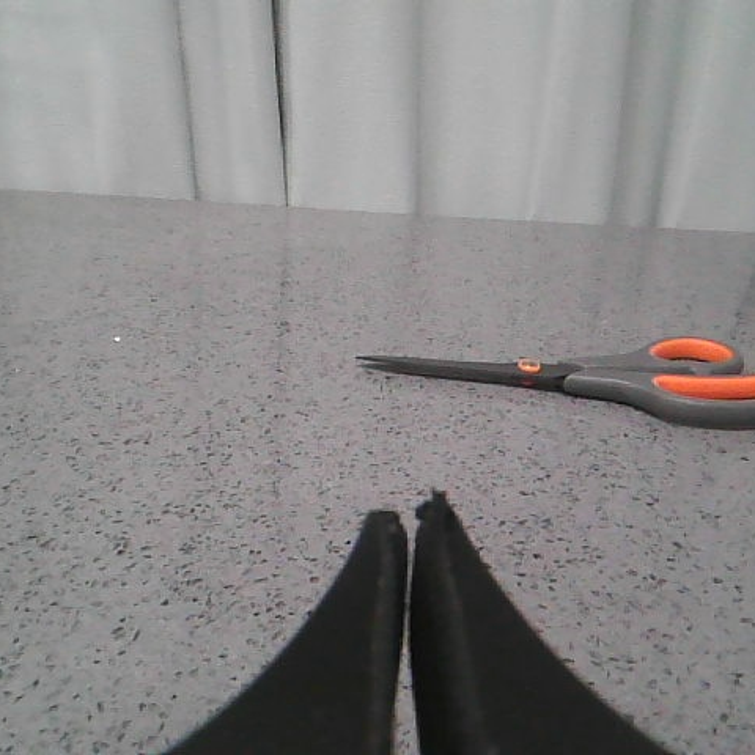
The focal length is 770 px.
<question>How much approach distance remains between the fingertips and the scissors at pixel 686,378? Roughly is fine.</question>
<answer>23cm</answer>
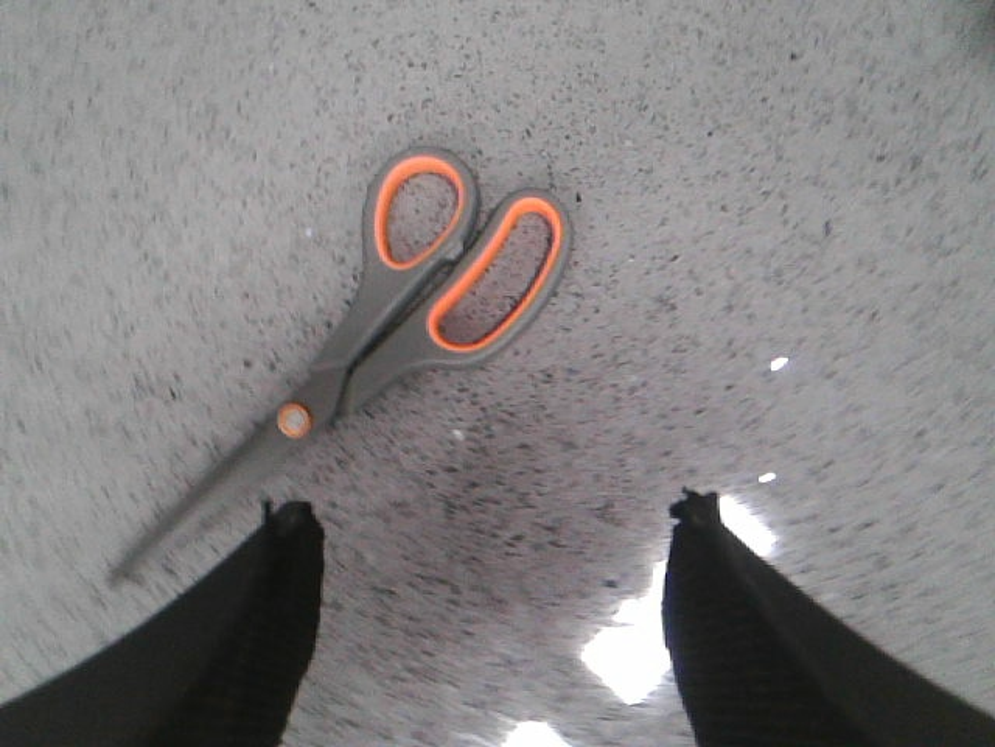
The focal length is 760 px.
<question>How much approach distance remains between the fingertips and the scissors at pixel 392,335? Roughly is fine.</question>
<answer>15cm</answer>
